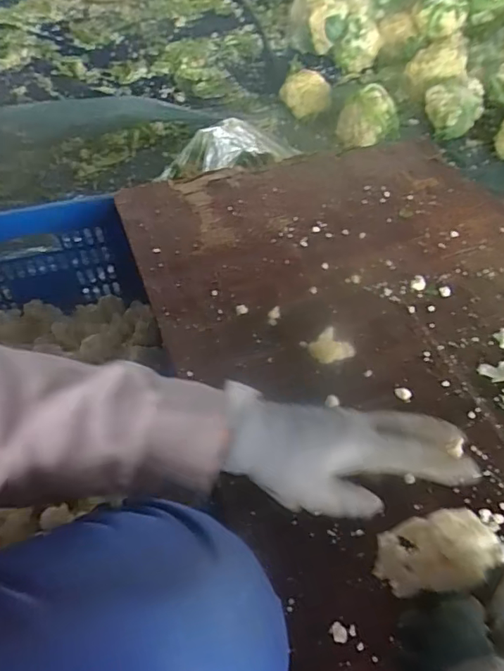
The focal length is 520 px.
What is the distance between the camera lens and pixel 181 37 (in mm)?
1782

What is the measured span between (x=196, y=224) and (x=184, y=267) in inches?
3.13

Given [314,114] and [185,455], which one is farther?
[314,114]

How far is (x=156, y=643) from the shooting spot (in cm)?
22.5

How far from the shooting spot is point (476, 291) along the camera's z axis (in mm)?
601

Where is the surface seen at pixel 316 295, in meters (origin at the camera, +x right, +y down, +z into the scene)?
(0.075, -0.046, 0.608)

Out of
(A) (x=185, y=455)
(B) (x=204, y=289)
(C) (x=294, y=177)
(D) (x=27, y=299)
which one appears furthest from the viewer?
(D) (x=27, y=299)

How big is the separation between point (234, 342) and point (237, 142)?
47.2cm

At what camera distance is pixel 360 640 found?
383mm

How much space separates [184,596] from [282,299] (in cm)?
40.8

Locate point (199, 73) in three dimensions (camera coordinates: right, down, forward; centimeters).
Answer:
(-16.3, -81.3, 161.5)

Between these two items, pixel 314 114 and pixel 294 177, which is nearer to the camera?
pixel 294 177

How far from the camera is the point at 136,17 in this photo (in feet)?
6.352

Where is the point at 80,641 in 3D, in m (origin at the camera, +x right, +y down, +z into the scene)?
(-0.074, 0.133, 0.226)

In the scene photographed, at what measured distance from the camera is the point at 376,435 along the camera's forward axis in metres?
0.366

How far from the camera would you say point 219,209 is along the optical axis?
0.709 m

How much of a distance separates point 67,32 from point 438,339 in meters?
1.914

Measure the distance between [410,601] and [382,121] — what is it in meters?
1.153

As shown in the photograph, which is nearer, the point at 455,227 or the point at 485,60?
the point at 455,227

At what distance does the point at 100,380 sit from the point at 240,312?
0.283m

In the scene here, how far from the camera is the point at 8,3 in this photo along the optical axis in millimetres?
2039

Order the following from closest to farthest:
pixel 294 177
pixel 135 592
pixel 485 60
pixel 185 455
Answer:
1. pixel 135 592
2. pixel 185 455
3. pixel 294 177
4. pixel 485 60

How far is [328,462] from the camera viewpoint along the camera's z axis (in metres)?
0.354
